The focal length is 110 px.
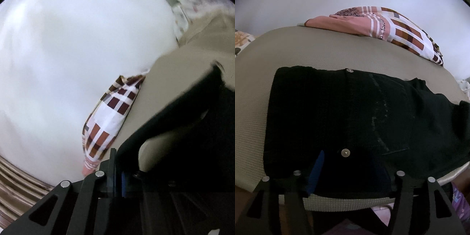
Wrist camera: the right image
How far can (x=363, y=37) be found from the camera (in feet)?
1.138

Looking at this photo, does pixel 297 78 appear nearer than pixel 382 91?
Yes

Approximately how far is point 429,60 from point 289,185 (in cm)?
70.9

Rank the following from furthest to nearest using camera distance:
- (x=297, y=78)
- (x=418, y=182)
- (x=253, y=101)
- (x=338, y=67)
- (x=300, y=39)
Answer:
(x=300, y=39), (x=338, y=67), (x=253, y=101), (x=297, y=78), (x=418, y=182)

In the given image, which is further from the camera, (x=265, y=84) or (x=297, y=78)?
(x=265, y=84)

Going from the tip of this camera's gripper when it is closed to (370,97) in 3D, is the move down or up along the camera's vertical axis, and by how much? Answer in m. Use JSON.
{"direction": "up", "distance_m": 0.066}

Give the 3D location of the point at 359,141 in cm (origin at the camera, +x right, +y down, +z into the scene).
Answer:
(0.8, 2.8, 12.7)

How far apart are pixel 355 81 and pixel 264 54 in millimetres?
307

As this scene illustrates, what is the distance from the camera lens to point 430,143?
0.542ft

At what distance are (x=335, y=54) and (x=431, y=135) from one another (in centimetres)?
28.3

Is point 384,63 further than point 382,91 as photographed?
Yes

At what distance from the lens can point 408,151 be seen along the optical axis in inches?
5.97

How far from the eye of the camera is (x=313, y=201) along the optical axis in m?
0.102

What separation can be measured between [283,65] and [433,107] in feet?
1.118

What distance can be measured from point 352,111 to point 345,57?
183 mm

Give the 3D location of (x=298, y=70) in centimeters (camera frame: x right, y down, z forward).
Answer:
(-6.9, -6.2, 12.4)

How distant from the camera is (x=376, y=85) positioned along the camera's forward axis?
0.153 m

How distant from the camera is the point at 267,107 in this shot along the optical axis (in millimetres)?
146

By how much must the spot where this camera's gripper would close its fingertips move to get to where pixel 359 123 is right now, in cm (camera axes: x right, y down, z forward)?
(1.3, -3.4, 0.3)

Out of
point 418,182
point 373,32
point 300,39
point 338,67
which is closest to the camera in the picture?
point 418,182

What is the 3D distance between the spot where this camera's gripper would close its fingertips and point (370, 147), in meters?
0.028

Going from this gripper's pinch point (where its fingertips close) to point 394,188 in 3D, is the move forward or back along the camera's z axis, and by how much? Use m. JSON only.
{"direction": "back", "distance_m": 0.064}

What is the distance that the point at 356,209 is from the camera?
0.358 feet

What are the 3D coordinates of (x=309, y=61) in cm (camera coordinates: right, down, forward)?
(-9.6, -12.9, 21.7)

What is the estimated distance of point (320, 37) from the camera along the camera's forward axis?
11.54 inches

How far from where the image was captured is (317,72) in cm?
13.6

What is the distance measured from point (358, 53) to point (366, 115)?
0.223 m
